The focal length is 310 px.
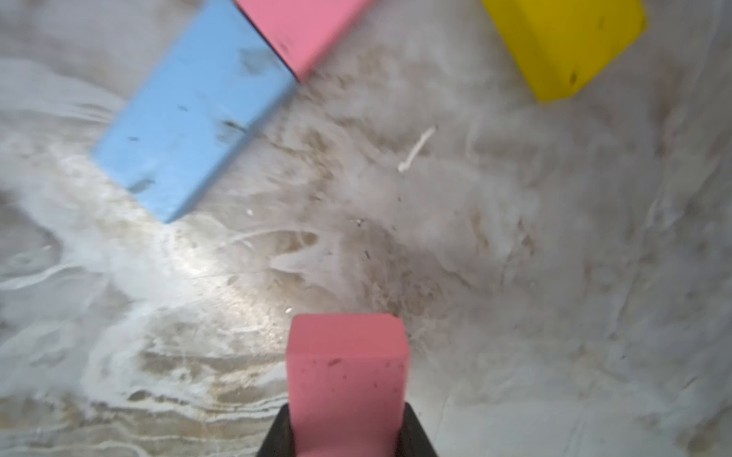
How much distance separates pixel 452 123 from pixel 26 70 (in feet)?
0.464

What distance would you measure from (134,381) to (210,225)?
7.4 cm

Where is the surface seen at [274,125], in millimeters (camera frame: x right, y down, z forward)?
(-32, -33, 108)

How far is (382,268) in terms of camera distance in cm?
12.5

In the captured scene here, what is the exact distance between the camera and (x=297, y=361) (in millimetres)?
70

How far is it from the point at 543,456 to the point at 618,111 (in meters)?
0.155

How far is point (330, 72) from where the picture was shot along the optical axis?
10.6 cm

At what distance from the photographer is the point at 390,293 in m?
0.128

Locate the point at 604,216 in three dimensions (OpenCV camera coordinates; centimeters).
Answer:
(9.6, -0.4, 13.2)

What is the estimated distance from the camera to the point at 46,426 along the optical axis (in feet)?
0.400

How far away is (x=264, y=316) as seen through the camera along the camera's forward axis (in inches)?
4.85

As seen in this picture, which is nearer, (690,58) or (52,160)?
(52,160)

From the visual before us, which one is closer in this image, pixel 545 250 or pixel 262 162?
pixel 262 162

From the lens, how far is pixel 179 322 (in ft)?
0.391

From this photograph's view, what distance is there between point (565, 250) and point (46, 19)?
7.80 inches

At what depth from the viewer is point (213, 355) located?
12.4cm

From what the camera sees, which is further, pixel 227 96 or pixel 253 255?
pixel 253 255

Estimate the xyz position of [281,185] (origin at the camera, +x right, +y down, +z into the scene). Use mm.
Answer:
(-31, -14, 112)

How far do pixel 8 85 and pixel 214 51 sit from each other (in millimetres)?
72

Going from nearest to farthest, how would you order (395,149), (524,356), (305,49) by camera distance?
(305,49) < (395,149) < (524,356)

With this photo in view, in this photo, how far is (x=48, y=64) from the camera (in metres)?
0.094

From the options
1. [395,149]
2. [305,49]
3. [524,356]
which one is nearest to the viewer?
[305,49]
